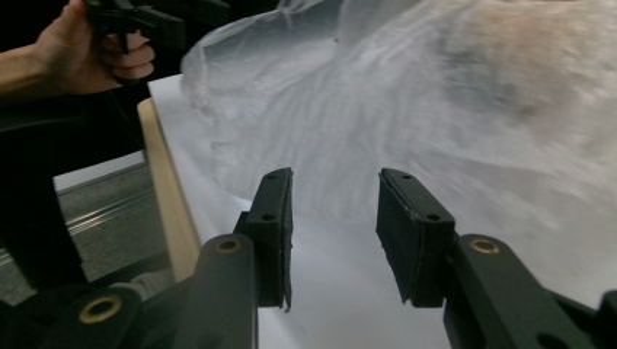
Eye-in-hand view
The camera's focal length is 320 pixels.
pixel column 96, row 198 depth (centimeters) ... 137.8
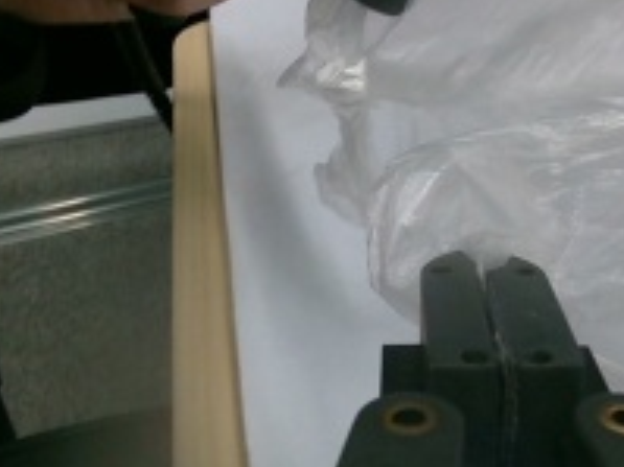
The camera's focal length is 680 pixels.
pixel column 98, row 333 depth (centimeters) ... 117.2
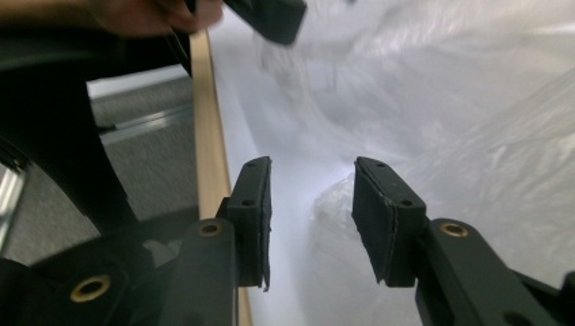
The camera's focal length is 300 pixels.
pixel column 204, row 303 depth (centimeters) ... 4.7
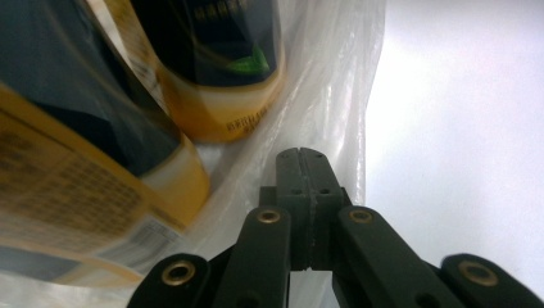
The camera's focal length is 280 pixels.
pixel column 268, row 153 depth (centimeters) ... 12.1
